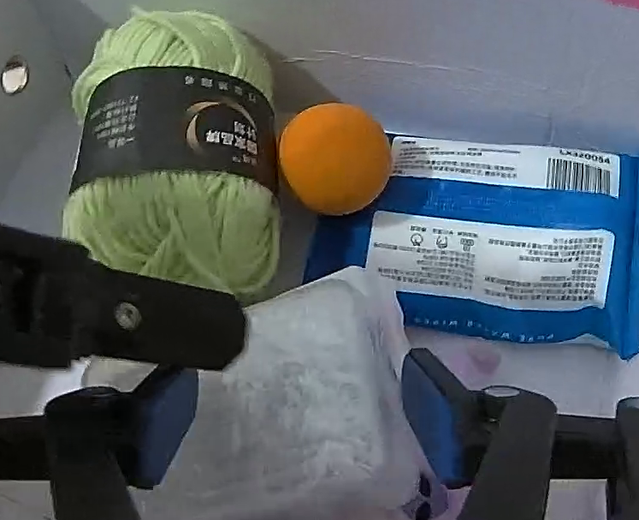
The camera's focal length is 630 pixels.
distance camera to the green yarn ball at column 176, row 160 ... 17.2 centimetres
distance camera to the orange ball at column 334, row 160 ... 19.1 centimetres
distance camera to the spot at pixel column 120, row 487 ... 7.0 centimetres
